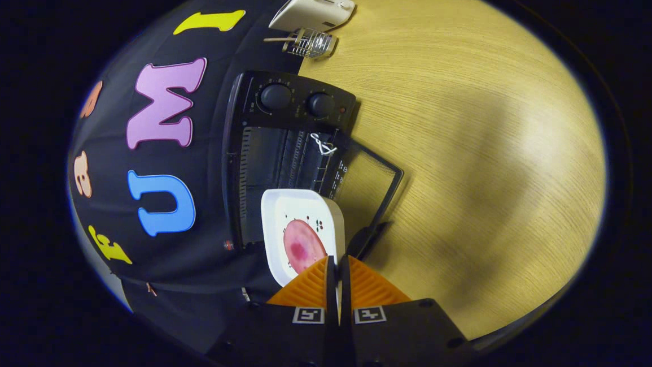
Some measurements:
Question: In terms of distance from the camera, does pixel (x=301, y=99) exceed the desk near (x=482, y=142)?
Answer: yes

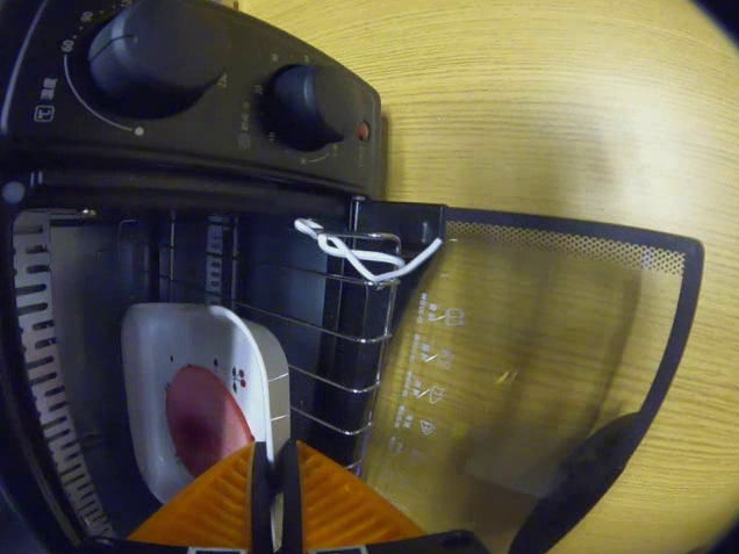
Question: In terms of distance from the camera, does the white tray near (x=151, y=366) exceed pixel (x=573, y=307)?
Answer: yes

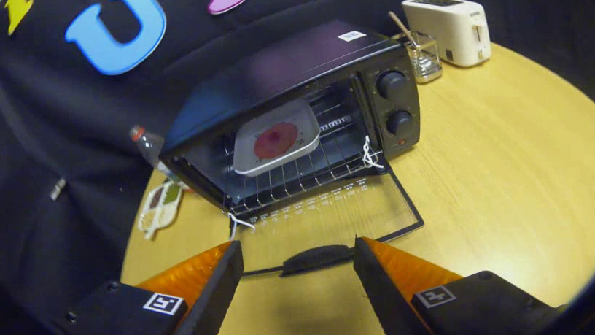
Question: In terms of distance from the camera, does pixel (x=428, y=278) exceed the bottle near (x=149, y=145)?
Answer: no

